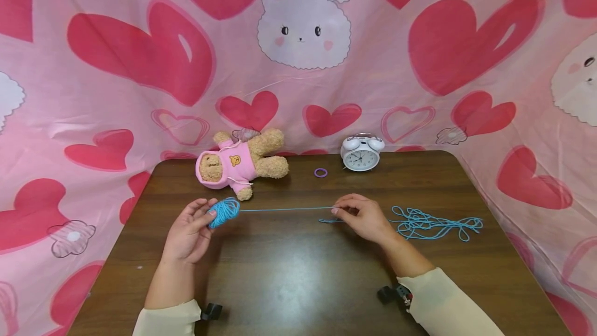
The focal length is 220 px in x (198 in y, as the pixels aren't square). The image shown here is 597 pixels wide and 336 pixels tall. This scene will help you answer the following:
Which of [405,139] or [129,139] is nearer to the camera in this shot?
[129,139]

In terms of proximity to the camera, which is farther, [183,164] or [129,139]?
[183,164]

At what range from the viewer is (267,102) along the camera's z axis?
551mm

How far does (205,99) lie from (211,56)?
0.400ft

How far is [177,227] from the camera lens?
1.416ft

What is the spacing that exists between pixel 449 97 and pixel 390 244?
43.4 cm

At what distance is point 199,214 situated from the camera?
1.634 ft

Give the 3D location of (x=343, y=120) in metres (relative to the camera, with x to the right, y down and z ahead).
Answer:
(0.118, -0.139, 0.580)

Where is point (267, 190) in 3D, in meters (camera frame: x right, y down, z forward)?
(-0.096, 0.080, 0.653)

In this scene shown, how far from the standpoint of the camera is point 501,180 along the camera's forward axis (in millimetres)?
536

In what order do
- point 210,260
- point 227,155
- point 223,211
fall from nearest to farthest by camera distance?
point 223,211, point 210,260, point 227,155

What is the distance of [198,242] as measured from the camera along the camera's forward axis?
436mm

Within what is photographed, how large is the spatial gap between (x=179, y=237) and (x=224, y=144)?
31.7cm

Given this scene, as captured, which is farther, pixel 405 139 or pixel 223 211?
pixel 405 139

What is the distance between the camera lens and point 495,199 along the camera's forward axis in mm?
571

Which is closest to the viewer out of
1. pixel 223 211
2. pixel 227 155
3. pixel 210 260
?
pixel 223 211

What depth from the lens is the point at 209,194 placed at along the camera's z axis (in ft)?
2.129

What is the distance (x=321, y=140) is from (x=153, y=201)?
534 millimetres

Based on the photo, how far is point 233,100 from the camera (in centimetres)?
52.8

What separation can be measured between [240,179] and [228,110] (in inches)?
8.34

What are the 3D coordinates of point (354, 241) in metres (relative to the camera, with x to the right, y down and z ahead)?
(0.139, 0.208, 0.540)

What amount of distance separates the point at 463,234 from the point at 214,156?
2.264ft

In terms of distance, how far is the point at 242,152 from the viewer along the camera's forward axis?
622 mm
